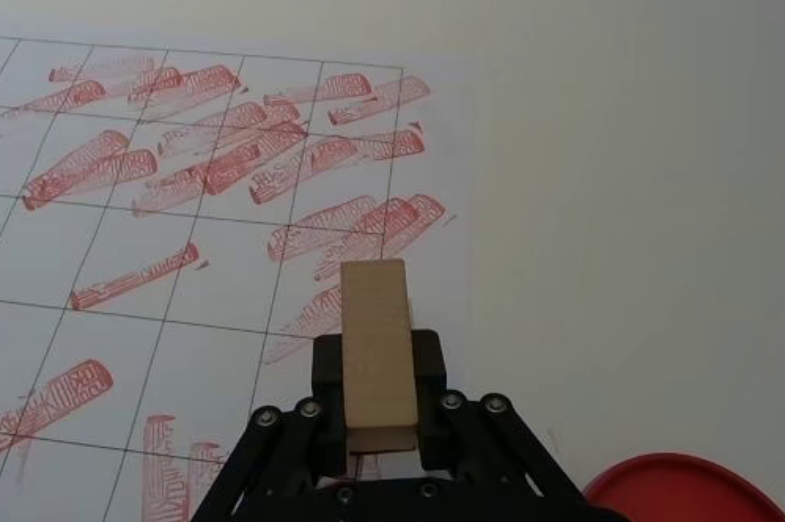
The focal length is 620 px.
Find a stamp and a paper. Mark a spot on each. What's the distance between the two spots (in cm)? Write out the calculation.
Stamp: pixel (104, 290), depth: about 20.3 cm
Paper: pixel (107, 233), depth: about 21.4 cm
Difference in the image plane: about 1.8 cm
Depth difference = 21.4 - 20.3 = 1.1 cm
Total distance = sqrt(difference in the image plane^2 + depth difference^2) = sqrt(1.8^2 + 1.1^2) = 2.1 cm
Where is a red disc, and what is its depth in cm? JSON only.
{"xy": [705, 518], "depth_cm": 16.6}
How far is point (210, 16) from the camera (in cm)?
27.0
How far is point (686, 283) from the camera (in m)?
0.207
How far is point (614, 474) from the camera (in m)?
0.169
